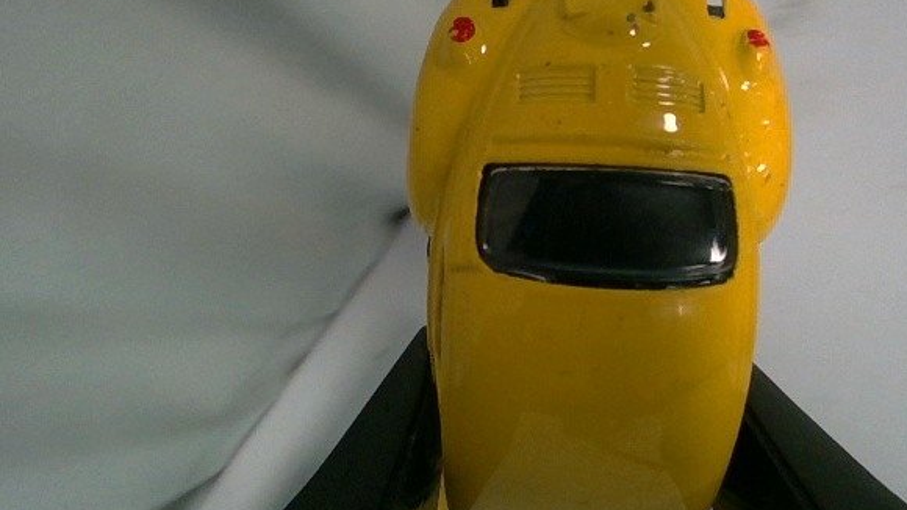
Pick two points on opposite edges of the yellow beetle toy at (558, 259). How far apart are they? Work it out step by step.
Real size ≈ 3.6 cm
Opposite edges: (429, 259), (757, 259)
Apparent size = 757 - 429 = 328 px
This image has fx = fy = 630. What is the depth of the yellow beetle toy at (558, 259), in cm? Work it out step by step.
Depth = focal length × real size / apparent size = 630 × 3.6 / 328 = 6.9 cm
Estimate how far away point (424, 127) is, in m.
0.076
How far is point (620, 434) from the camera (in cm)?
6.8
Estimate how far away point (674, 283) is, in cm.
6.5
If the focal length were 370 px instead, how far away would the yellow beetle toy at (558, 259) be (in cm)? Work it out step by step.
Depth = focal length × real size / apparent size = 370 × 3.6 / 328 = 4.1 cm
